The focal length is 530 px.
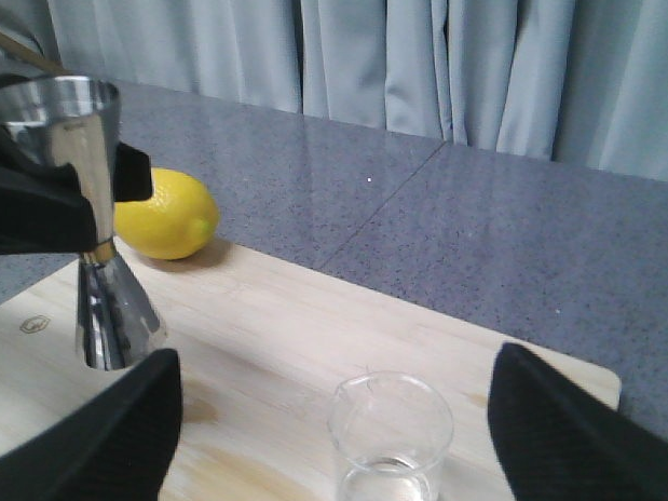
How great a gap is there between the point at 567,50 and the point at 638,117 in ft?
0.31

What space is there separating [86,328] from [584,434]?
213mm

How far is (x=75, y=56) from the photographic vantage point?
87.4 centimetres

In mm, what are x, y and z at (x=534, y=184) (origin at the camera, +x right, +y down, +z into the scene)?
(204, -67, 533)

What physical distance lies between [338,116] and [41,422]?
505 mm

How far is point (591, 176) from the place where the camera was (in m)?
0.55

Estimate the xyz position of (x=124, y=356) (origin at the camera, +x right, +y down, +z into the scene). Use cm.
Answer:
(-9.3, 4.7, 24.0)

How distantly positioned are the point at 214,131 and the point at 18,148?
50.9 centimetres

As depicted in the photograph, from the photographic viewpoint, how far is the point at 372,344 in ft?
1.07

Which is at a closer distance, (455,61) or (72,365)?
(72,365)

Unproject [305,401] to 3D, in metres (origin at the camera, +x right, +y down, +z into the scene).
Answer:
(-0.015, 0.082, 0.292)

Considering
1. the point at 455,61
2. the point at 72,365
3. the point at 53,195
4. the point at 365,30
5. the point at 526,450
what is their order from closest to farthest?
the point at 526,450 < the point at 53,195 < the point at 72,365 < the point at 455,61 < the point at 365,30

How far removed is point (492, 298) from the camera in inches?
15.16

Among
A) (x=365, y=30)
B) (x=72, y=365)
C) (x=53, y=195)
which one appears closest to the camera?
(x=53, y=195)

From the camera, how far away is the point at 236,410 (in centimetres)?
28.8

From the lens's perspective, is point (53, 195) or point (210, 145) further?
point (210, 145)

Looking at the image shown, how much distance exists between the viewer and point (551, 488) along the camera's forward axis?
0.09 meters

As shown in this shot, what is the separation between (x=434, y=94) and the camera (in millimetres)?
603

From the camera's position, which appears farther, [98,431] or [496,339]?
[496,339]

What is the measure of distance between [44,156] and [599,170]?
21.11 inches

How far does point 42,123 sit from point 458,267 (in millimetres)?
317

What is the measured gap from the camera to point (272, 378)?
30.6 cm

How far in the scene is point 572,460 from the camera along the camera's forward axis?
81 mm
